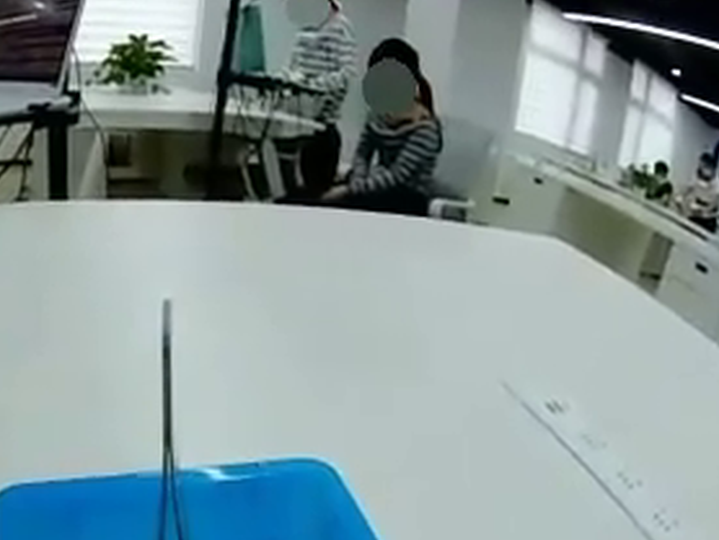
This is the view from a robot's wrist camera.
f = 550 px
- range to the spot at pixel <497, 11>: 404 cm.
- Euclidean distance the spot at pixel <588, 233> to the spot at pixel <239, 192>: 198 cm.
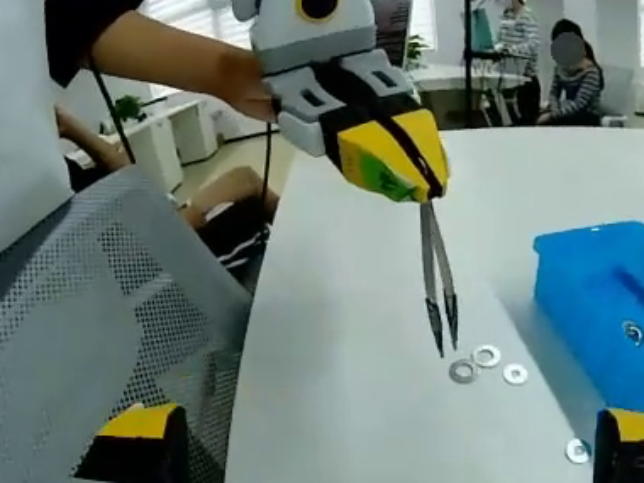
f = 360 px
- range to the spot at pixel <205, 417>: 22 cm.
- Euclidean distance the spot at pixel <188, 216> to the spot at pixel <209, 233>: 7 cm.
